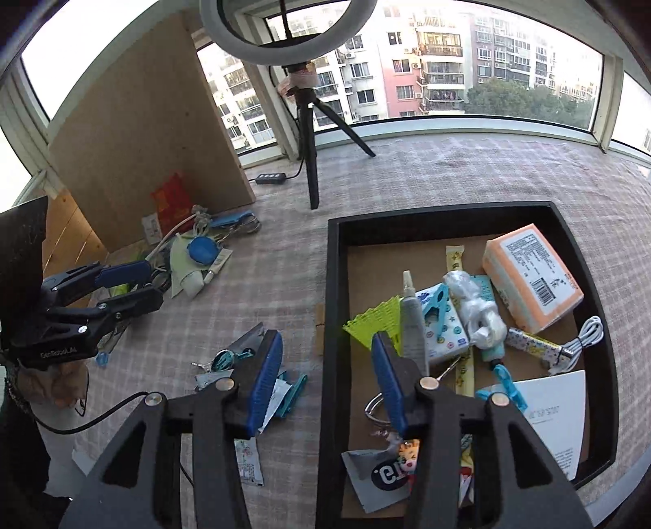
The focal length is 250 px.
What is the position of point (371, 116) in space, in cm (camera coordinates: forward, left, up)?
(45.9, -9.5, 33.0)

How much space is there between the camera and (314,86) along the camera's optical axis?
11.22 inches

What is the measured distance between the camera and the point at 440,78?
360 millimetres

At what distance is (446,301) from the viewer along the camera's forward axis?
21.2 centimetres

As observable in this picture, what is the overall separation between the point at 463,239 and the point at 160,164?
20.93 inches

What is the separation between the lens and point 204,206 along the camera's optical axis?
444 mm

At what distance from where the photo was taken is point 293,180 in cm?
44.6

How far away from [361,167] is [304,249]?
7.67 inches

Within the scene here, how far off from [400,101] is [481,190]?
26.3 cm

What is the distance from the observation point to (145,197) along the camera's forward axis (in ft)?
1.386

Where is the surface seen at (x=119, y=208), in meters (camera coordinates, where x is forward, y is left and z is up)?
(0.439, 0.504, 0.152)

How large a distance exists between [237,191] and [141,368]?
1.176 ft

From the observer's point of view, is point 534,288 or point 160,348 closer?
point 534,288

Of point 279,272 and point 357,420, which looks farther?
point 279,272

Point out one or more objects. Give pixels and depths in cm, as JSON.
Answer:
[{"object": "matt black tray", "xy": [447, 217], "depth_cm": 27.3}, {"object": "black rectangular tray", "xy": [334, 285], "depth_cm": 25.1}, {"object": "checked-cloth desk", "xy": [276, 285], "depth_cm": 32.9}]

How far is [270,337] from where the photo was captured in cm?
11.2

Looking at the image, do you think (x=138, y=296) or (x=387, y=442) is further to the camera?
(x=387, y=442)

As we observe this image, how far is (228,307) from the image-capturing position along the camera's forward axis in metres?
0.328
